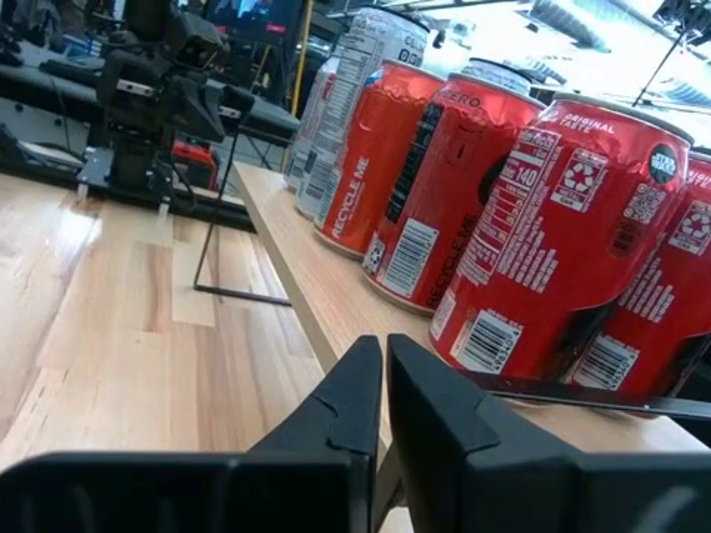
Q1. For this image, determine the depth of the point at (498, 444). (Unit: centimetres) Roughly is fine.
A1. 6

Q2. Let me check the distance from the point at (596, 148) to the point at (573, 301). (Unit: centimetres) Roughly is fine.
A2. 6

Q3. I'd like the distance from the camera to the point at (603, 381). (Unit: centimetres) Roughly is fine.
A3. 23

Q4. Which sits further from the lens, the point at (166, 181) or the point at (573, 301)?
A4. point at (166, 181)

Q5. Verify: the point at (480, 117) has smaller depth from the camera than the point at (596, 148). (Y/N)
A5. N

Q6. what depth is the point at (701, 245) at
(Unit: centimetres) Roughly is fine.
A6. 20

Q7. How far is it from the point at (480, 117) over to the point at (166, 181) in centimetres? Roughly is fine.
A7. 58

